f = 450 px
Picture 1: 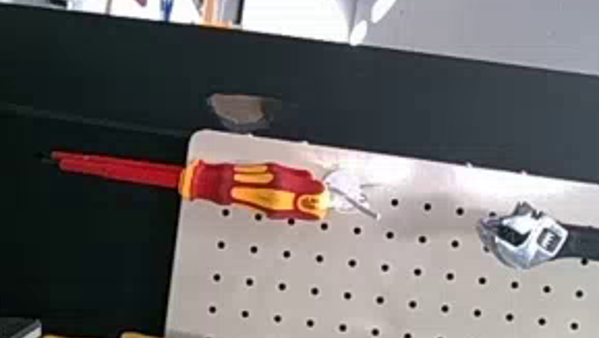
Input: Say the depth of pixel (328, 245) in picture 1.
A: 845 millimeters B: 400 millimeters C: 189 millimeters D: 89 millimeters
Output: B
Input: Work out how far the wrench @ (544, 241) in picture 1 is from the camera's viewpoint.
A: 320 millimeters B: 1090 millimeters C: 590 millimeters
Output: A
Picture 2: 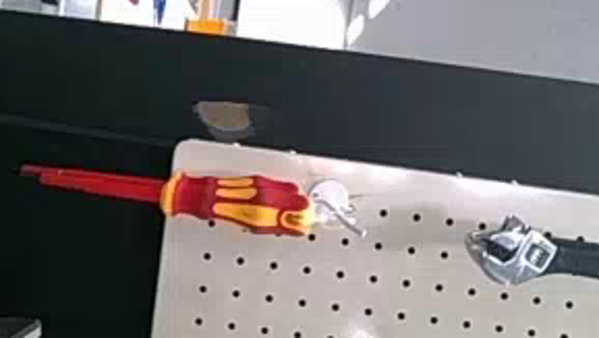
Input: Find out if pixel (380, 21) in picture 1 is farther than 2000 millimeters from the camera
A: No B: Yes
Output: B
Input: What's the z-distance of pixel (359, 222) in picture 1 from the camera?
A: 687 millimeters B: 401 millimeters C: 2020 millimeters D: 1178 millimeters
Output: B
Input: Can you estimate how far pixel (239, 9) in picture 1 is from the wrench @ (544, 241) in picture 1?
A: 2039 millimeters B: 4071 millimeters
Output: B
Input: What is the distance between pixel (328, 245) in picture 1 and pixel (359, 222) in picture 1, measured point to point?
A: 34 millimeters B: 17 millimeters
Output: A
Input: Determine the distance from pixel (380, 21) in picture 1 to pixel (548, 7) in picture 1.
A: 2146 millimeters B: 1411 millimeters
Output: B
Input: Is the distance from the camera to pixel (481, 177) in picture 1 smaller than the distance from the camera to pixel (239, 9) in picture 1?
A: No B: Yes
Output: B
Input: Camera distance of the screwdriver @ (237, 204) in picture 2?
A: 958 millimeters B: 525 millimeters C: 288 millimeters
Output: C
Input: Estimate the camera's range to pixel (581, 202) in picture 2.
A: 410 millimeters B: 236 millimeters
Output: A
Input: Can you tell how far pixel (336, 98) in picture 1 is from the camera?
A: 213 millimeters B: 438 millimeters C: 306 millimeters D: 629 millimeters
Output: B
